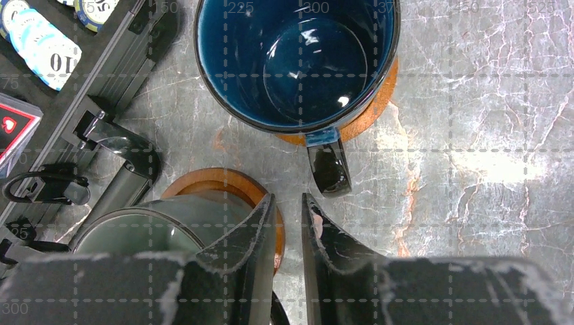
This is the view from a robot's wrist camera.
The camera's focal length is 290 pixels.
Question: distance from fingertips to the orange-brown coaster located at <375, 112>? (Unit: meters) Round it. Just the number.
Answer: 0.09

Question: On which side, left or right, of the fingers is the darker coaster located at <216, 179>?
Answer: left

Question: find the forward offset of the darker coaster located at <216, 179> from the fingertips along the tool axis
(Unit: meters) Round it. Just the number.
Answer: 0.05

